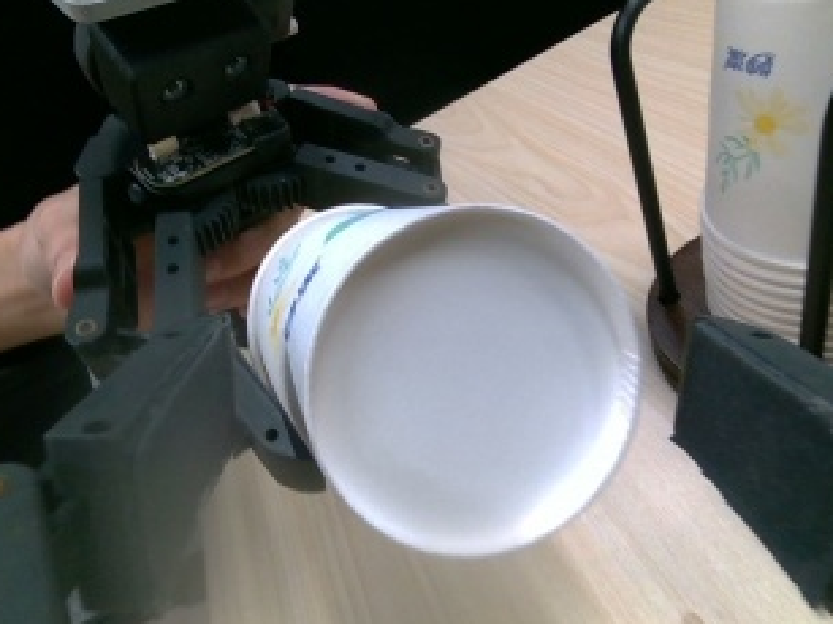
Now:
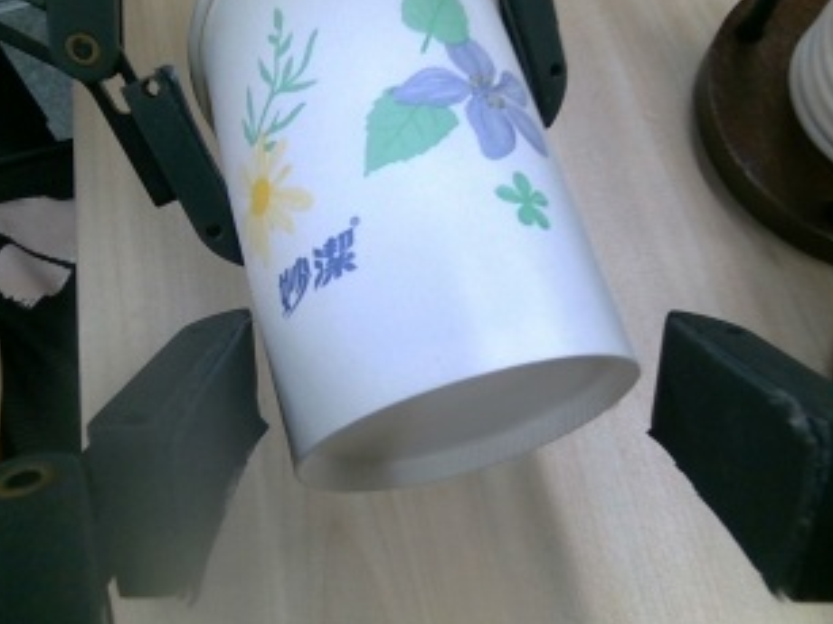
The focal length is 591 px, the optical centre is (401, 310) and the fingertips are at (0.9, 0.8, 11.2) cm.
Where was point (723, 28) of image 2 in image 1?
[651, 292]
